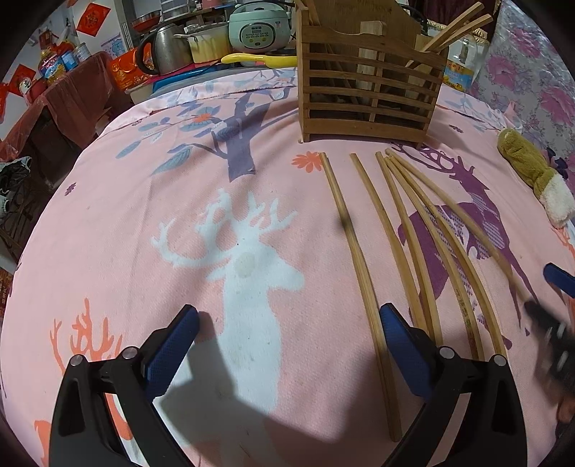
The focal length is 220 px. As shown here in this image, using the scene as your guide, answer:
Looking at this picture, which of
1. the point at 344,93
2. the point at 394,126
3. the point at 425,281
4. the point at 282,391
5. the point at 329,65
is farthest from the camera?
the point at 394,126

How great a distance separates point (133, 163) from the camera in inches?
7.77

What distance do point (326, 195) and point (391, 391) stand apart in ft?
0.438

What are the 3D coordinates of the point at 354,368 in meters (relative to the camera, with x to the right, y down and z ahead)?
(0.033, 0.062, 0.095)

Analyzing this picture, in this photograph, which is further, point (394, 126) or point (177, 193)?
point (394, 126)

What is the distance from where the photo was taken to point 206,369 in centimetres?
9.5

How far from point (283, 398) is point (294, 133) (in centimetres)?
22.5

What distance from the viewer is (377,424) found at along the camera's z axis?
77 millimetres

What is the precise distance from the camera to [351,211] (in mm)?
149

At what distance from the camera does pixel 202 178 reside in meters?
0.169

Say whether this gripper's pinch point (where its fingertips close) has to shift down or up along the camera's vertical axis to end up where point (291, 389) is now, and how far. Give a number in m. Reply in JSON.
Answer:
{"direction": "down", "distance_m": 0.035}

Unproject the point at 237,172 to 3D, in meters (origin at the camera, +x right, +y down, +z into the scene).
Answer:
(-0.042, -0.059, 0.171)

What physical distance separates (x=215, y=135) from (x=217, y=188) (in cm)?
8.2

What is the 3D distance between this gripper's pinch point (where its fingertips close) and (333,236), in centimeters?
4.9

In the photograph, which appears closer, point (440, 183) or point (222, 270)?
point (222, 270)

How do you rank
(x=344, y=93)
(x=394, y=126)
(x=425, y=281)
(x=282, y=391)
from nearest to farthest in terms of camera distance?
1. (x=282, y=391)
2. (x=425, y=281)
3. (x=344, y=93)
4. (x=394, y=126)

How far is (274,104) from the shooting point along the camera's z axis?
0.784ft

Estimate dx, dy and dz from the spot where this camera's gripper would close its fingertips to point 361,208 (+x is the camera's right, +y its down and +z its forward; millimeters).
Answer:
(52, -61, 19)

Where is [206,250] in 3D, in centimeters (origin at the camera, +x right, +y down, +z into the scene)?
(-5.1, 0.4, 13.2)

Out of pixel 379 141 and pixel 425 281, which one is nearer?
pixel 425 281

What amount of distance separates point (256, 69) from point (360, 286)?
23.76 inches

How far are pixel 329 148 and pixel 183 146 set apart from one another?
5.90 inches

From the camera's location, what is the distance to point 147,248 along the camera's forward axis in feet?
0.438

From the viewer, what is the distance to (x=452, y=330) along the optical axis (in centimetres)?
10.0

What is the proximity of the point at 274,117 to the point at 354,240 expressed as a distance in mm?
185

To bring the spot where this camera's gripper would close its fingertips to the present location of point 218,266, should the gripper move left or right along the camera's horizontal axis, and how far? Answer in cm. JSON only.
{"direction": "left", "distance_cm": 4.1}

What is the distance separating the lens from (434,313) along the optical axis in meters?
0.106
